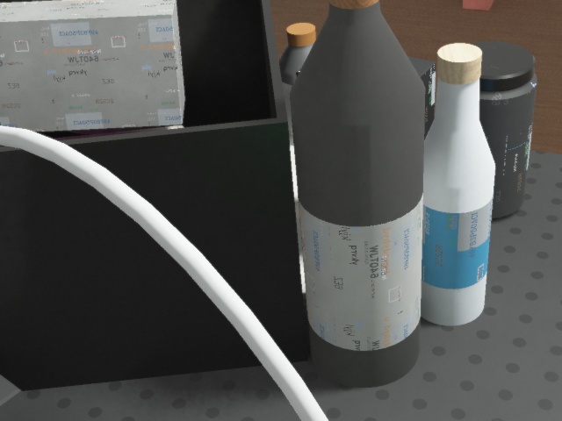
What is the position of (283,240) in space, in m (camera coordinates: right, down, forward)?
(0.002, 0.022, 0.609)

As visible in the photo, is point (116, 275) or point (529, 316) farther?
point (529, 316)

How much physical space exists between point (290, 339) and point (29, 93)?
31.3 cm

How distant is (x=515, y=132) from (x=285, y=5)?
9.696 feet

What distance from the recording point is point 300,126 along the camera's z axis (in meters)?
0.54

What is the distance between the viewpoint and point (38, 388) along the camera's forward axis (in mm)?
678

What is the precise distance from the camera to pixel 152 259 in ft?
2.00

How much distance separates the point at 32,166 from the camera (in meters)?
0.56

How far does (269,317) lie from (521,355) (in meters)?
0.20

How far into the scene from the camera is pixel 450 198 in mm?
626

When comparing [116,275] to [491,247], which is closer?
[116,275]

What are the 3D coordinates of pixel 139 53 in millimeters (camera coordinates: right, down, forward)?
(-121, -134, 729)

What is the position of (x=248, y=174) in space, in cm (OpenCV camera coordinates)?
(-2.2, -2.4, 57.4)

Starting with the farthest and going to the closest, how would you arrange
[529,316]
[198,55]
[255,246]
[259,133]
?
[198,55] > [529,316] > [255,246] > [259,133]

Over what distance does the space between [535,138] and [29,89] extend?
2108 millimetres

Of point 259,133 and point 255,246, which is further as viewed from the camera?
point 255,246

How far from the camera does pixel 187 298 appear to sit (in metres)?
0.63

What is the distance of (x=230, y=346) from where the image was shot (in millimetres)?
665

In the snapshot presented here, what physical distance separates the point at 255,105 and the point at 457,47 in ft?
1.38

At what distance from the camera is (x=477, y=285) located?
0.68 metres

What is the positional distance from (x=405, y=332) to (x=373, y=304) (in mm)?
47

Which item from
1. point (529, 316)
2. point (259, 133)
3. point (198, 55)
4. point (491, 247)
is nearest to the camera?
point (259, 133)

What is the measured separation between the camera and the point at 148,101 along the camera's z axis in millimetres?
750
